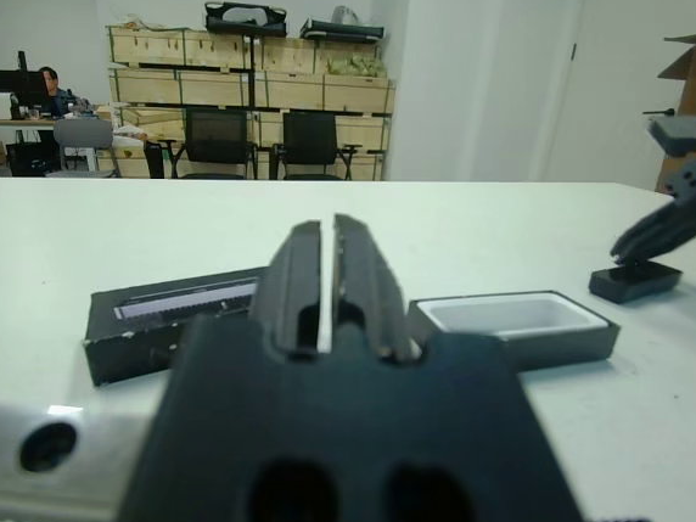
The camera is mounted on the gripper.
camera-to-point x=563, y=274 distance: 35.4 cm.
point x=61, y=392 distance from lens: 17.6 cm.
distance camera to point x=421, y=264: 35.6 cm.
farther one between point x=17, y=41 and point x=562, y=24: Point x=17, y=41.
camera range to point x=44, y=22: 227.1 cm.
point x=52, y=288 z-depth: 26.8 cm.
